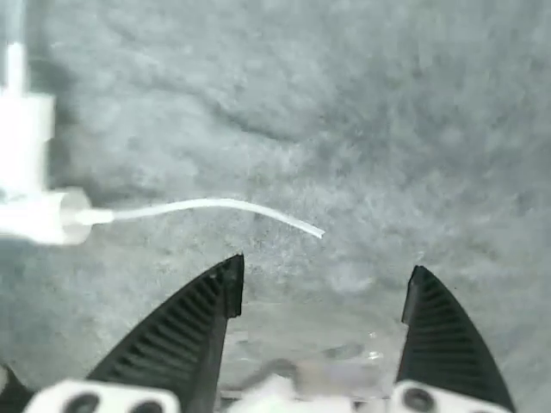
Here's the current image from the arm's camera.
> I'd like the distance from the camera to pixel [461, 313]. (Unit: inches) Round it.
4 inches
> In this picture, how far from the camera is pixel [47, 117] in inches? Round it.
7 inches
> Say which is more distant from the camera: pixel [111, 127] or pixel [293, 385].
Pixel [293, 385]
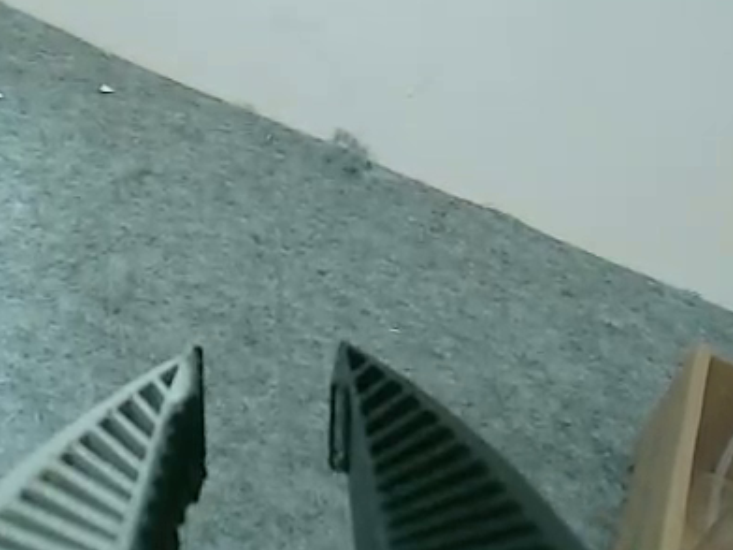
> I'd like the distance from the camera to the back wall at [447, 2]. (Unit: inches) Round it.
21 inches
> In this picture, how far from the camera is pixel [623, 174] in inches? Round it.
21 inches
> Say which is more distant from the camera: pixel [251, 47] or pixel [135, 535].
Pixel [251, 47]
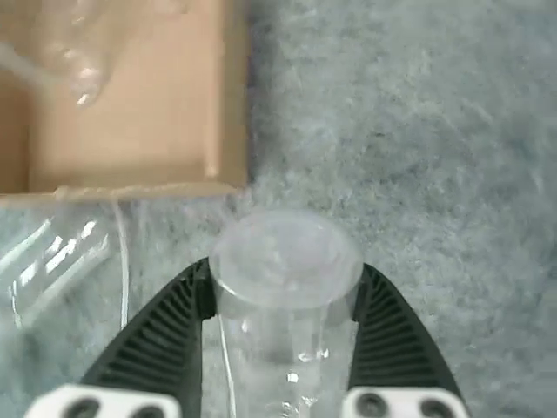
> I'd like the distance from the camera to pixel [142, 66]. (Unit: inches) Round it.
10 inches
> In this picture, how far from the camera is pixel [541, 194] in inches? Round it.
8 inches
